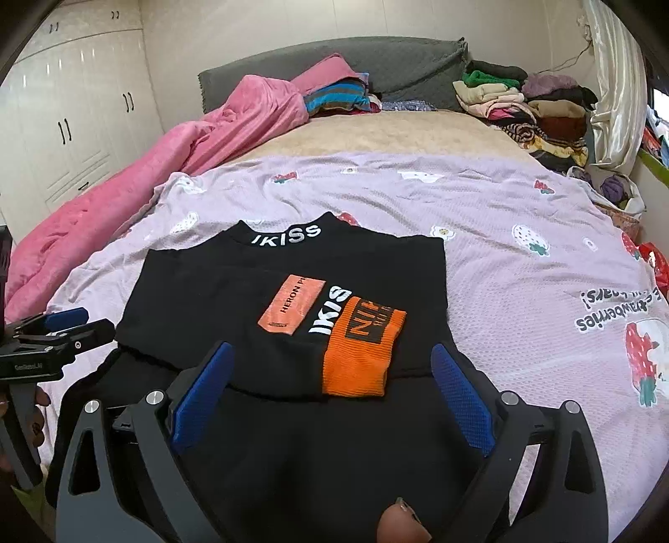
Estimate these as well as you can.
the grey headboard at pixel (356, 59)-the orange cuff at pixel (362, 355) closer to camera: The orange cuff.
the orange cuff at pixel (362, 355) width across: 5.2 cm.
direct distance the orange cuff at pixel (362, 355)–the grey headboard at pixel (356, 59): 201.4 cm.
